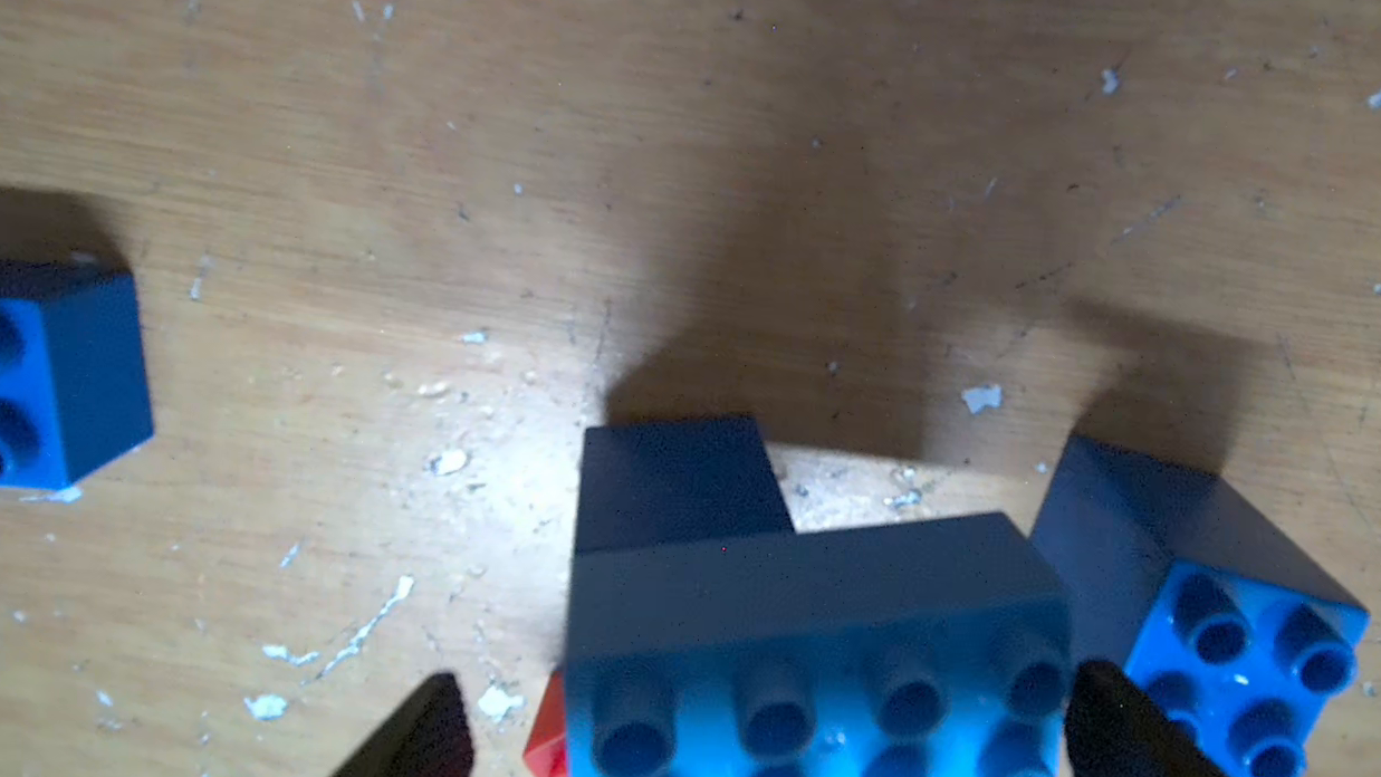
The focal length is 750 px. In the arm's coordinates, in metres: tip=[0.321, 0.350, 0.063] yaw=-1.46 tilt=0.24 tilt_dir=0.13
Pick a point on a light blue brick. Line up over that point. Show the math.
Light blue brick: pixel (814, 731)
Where the gripper would land: (755, 710)
Gap right in the image ≈ 0.006 m
Gap up in the image ≈ 0.012 m, ignoring height (the point only appears below the landing spot because of the viewpoint)
Image right, in the arm's axes = (cos(yaw), sin(yaw)) = (cos(-1.46), sin(-1.46)) = (0.111, -0.994)
Image up, in the arm's axes = (-sin(yaw), cos(yaw)) = (0.994, 0.111)
Move = gap right * image right + gap up * image up = 0.006 * (0.111, -0.994) + 0.012 * (0.994, 0.111) = (0.013, -0.005) m
Goal = tip + move = (0.321, 0.350) + (0.013, -0.005) = (0.334, 0.345) m
Length of the move = sqrt(0.013^2 + (-0.005)^2) = 0.014 m
Lined up before the move (within 0.02 m)? 0.014 < 0.02, so yes
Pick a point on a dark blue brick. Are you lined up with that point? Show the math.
Dark blue brick: pixel (669, 480)
Where the gripper would land: (755, 710)
Gap right in the image ≈ -0.013 m
Gap up in the image ≈ 0.015 m
Image right, in the arm's axes = (cos(yaw), sin(yaw)) = (cos(-1.46), sin(-1.46)) = (0.111, -0.994)
Image up, in the arm's axes = (-sin(yaw), cos(yaw)) = (0.994, 0.111)
Move = gap right * image right + gap up * image up = -0.013 * (0.111, -0.994) + 0.015 * (0.994, 0.111) = (0.013, 0.015) m
Goal = tip + move = (0.321, 0.350) + (0.013, 0.015) = (0.334, 0.365) m
Length of the move = sqrt(0.013^2 + 0.015^2) = 0.01985 m
Lined up (within 0.02 m)? 0.01985 < 0.02, so yes
